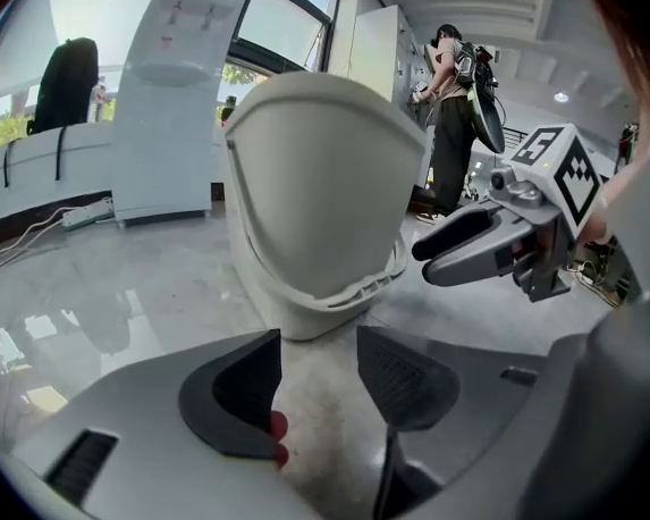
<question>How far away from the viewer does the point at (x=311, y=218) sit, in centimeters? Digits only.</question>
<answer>10.4</answer>
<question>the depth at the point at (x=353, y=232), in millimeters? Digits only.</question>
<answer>124</answer>
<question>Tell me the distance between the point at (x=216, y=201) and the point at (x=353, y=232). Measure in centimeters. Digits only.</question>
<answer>87.9</answer>
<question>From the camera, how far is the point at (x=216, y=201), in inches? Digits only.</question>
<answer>29.1</answer>
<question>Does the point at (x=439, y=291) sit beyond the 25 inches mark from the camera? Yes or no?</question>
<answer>No.</answer>
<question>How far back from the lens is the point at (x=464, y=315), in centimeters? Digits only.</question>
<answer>23.9</answer>
